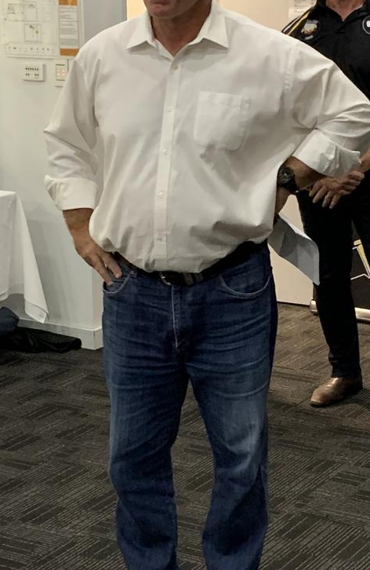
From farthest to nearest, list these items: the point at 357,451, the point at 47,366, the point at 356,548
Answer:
the point at 47,366
the point at 357,451
the point at 356,548

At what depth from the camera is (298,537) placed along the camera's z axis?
284 centimetres

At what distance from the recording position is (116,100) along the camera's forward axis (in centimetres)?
207

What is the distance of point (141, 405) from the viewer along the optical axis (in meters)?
2.19

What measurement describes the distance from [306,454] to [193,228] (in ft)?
5.09

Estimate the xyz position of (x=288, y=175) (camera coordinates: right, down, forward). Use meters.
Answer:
(0.20, -0.21, 2.10)

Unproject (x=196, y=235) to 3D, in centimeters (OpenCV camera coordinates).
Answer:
(2, -9, 203)

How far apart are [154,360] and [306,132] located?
1.79 feet

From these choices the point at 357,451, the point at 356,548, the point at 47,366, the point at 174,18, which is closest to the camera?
the point at 174,18

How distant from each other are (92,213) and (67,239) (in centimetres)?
235

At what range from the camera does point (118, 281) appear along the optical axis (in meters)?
2.17

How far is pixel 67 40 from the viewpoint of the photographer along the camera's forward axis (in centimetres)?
439

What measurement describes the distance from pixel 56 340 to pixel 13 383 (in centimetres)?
49

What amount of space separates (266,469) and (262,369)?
0.25 m

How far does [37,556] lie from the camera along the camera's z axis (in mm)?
2755

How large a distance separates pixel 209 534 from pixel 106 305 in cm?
53

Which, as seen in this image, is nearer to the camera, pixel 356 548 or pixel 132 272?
pixel 132 272

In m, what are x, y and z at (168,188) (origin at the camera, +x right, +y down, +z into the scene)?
(-0.03, -0.18, 2.02)

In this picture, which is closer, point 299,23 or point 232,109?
point 232,109

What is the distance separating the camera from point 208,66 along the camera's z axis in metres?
2.02

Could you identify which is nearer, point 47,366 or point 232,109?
point 232,109

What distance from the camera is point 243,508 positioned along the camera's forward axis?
223 cm

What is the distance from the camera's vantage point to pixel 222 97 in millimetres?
2010
